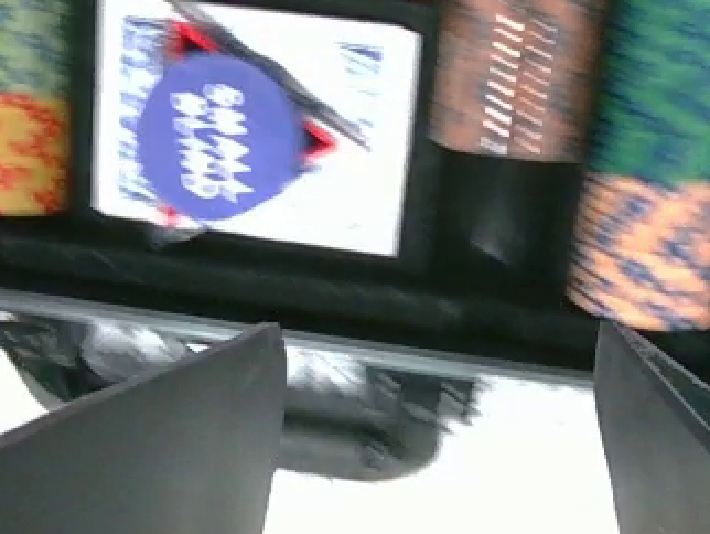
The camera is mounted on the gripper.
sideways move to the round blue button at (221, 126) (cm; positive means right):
-5.9
